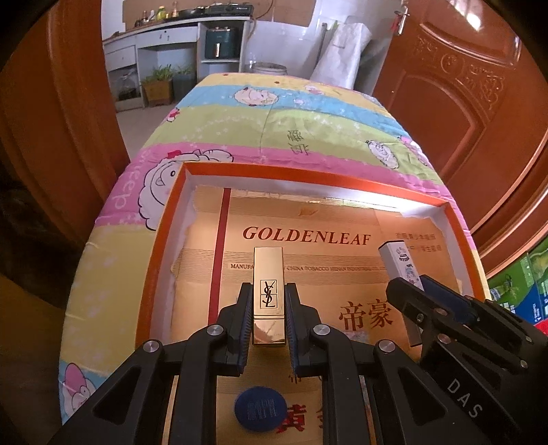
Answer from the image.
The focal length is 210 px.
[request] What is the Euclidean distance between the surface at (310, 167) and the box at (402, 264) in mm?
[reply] 144
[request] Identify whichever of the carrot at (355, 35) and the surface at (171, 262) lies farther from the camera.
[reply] no carrot visible
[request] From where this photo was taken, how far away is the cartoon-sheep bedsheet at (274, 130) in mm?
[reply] 267
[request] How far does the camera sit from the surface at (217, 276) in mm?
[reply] 145
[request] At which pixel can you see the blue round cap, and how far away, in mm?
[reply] (260, 407), 85 mm
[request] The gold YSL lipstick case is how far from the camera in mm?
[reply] 117
